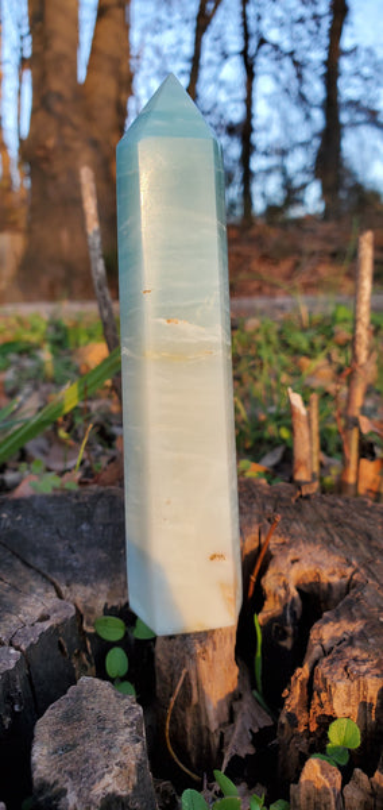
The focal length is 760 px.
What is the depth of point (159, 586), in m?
0.201
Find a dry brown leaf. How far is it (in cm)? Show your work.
Pixel: (243, 722)
Edge pixels: (224, 770), (242, 666)
Span in pixels = sqrt((242 - 224)**2 + (770 - 666)**2) = 106 px
True span ~ 3.0 cm
Distance from the camera = focal length * true span / span in pixels = 760 * 3.0 / 106 = 21.5 cm
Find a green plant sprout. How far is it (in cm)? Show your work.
Pixel: (228, 798)
Edge pixels: (182, 795), (287, 802)
Span in pixels = sqrt((287 - 182)**2 + (802 - 795)**2) = 105 px
True span ~ 2.4 cm
Distance from the camera = focal length * true span / span in pixels = 760 * 2.4 / 105 = 17.4 cm
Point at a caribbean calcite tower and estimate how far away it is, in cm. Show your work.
Pixel: (178, 371)
Edge pixels: (166, 80), (186, 631)
Span in pixels = sqrt((186 - 166)**2 + (631 - 80)**2) = 551 px
True span ~ 14.3 cm
Distance from the camera = focal length * true span / span in pixels = 760 * 14.3 / 551 = 19.7 cm
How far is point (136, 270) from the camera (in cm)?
19.5
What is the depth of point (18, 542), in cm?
24.6
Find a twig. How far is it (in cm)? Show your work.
Pixel: (99, 266)
Edge pixels: (82, 166), (120, 401)
Span in pixels = sqrt((120 - 82)**2 + (401 - 166)**2) = 238 px
True span ~ 10.0 cm
Distance from the camera = focal length * true span / span in pixels = 760 * 10.0 / 238 = 31.9 cm
